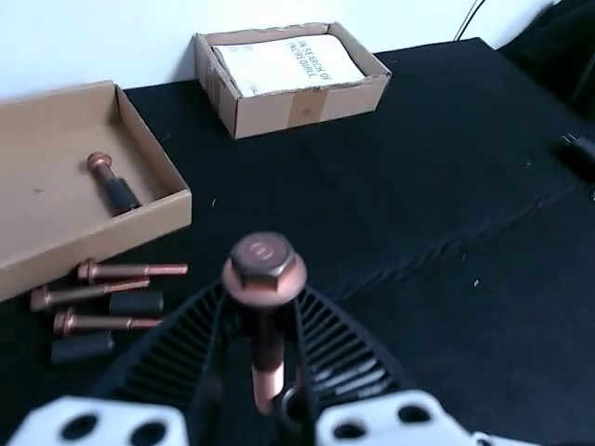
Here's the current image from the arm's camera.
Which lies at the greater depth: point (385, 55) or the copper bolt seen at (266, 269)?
Point (385, 55)

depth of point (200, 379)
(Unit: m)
0.09 m

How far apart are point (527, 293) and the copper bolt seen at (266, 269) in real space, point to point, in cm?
34 cm

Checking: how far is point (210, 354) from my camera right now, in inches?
4 in

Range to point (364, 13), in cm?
50 cm

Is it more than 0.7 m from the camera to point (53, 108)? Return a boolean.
False

